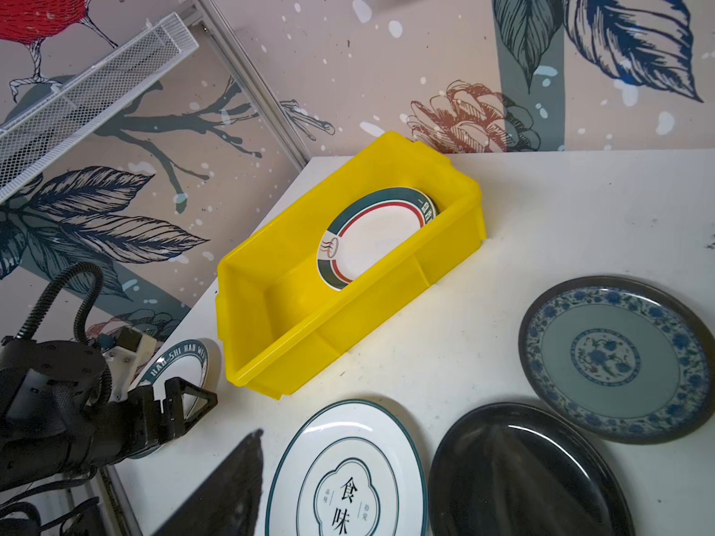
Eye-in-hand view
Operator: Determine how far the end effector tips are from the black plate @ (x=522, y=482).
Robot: 40 mm
